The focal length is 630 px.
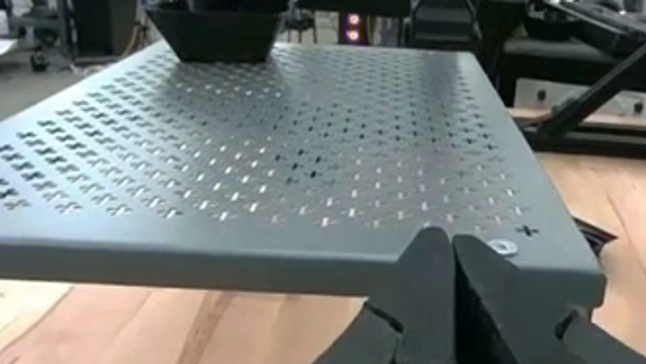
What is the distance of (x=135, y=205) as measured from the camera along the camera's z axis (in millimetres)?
205

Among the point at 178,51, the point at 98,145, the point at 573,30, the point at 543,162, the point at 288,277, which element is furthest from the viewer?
the point at 573,30

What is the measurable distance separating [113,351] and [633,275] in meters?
0.376

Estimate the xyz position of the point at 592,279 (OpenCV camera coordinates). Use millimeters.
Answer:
(75, 27, 168)

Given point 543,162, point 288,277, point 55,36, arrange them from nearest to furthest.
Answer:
point 288,277
point 543,162
point 55,36

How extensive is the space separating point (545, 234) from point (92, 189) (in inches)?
5.72

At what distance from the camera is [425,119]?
29.1cm

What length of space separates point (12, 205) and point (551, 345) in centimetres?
18.2

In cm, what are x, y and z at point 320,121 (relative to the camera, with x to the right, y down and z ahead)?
(-0.1, -2.7, 28.5)

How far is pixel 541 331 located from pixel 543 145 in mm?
692

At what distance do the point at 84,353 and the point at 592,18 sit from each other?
0.986m

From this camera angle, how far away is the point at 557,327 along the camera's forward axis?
0.069 m

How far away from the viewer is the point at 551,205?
205 mm

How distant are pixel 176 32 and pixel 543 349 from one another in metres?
0.349

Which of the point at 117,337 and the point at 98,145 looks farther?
the point at 117,337

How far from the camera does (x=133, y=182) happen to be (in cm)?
22.1

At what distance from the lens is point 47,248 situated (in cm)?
18.3

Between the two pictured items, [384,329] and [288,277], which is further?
[288,277]

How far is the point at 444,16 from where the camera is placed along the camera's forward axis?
68.5 cm

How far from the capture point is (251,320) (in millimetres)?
406

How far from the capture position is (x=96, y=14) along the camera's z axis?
11.895 ft

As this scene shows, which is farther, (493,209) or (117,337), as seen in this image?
(117,337)

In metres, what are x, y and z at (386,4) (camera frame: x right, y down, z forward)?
(0.106, -0.295, 1.032)
